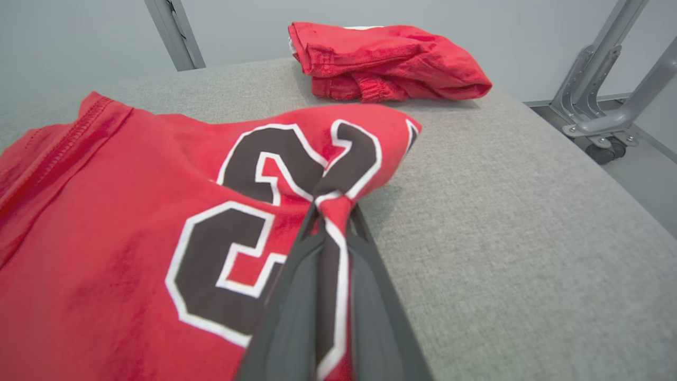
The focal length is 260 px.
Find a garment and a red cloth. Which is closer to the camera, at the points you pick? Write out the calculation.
Garment: at (156, 201), depth: about 13.6 cm
Red cloth: at (395, 62), depth: about 20.0 cm
Comparison: 13.6 < 20.0
Closer: garment
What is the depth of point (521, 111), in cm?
23.1
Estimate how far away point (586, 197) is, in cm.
16.3
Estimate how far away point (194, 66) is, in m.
0.582
